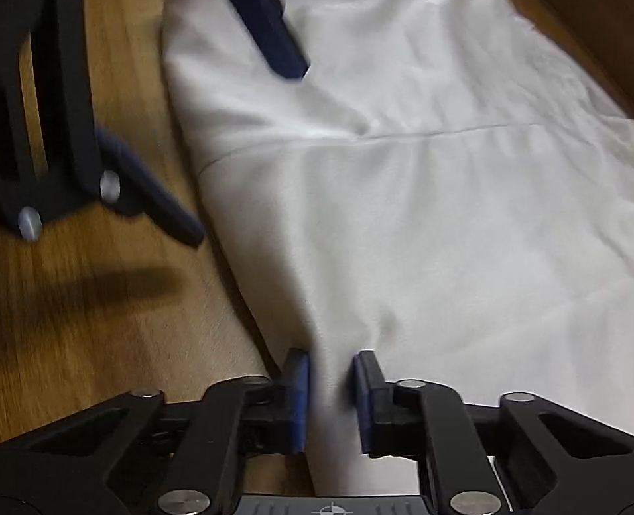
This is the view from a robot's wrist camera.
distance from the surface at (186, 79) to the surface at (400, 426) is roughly 19 cm
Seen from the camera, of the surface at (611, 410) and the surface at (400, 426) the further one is the surface at (611, 410).
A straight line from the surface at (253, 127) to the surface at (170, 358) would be 10 cm long.
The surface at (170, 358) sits 18 cm from the camera.
